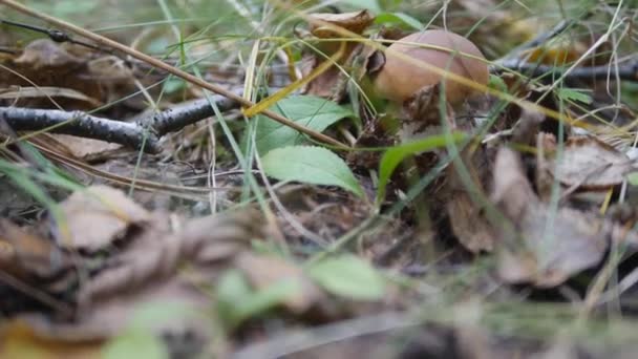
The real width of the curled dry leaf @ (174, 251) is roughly 2.4 centimeters.
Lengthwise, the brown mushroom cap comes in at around 5.0 centimeters.
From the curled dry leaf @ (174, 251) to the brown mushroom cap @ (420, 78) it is 16.0 centimeters.
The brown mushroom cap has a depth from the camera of 43.4 centimeters.
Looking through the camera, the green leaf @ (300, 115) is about 47.4 centimeters away.
